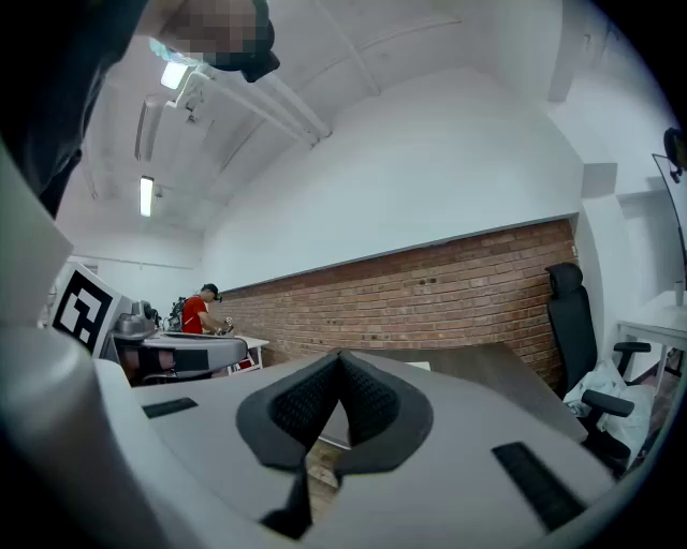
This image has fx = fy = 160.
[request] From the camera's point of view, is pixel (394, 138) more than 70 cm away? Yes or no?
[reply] Yes
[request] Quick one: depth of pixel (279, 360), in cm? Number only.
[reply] 160.5
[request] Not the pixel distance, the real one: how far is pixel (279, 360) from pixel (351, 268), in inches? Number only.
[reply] 52.4
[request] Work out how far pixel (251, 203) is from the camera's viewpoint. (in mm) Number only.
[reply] 2088
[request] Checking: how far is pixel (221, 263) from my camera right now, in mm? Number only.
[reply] 2433
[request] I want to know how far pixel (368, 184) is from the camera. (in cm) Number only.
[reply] 113.3
